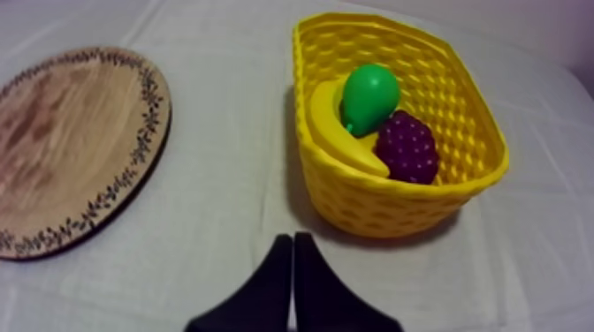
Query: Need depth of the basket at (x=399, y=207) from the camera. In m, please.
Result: around 0.230 m
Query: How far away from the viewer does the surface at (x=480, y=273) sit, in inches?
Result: around 11.4 in
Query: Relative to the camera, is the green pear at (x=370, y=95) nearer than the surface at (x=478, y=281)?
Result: no
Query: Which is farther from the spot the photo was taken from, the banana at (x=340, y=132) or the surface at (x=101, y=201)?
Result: the banana at (x=340, y=132)
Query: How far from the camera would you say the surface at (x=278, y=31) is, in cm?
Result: around 47.0 cm
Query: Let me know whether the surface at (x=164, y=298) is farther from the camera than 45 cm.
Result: no
